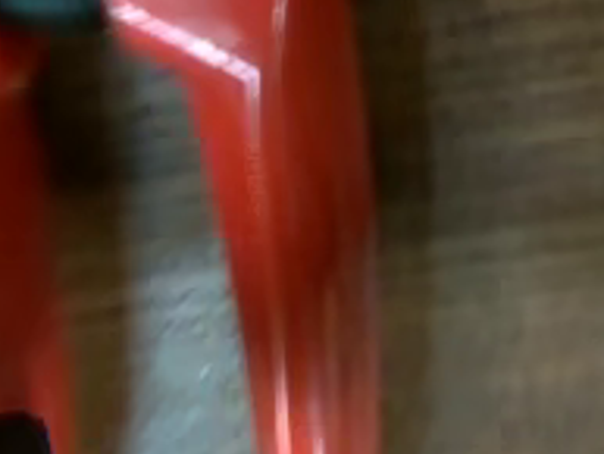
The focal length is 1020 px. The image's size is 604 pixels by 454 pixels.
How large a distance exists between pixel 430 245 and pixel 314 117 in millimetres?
27

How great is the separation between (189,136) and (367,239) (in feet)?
0.073

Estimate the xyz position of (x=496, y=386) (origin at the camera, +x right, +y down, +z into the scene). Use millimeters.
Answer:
(23, 18, 118)

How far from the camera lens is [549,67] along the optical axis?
97mm

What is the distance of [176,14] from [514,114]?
36 mm

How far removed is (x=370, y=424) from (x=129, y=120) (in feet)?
0.131

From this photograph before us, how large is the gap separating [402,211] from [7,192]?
0.038m

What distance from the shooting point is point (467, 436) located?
4.84 inches

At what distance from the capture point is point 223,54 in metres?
0.086

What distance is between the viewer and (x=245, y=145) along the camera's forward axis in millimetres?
90

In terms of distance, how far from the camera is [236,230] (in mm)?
95

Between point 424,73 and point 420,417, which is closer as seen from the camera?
point 424,73

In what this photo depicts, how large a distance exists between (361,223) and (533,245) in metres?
0.022

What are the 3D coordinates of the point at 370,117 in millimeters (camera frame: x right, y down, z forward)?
(7, -11, 103)

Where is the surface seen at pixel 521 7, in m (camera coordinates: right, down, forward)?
(0.021, -0.021, 0.095)

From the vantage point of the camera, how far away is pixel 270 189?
91 mm

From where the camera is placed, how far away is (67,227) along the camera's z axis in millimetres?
116

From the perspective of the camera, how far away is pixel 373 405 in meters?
0.109

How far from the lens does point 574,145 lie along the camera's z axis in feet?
0.332
